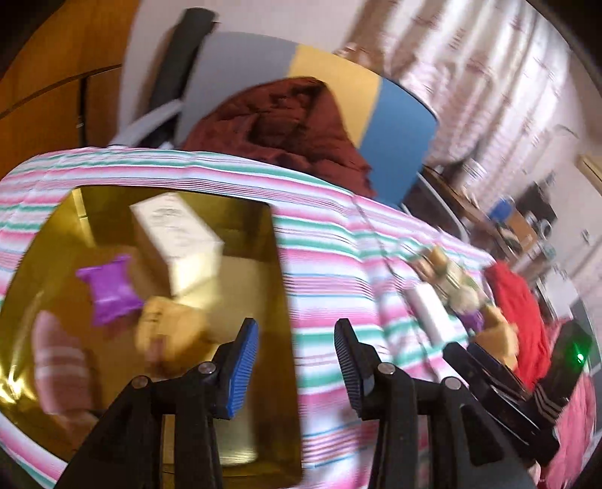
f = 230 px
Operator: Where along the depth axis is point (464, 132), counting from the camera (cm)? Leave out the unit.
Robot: 90
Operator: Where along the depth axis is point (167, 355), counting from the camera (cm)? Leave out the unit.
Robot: 13
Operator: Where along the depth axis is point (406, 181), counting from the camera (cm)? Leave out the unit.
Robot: 100
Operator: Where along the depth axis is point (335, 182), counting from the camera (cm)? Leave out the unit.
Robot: 63
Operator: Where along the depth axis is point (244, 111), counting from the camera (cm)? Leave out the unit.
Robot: 68
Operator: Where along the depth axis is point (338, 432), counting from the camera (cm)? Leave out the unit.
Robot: 17
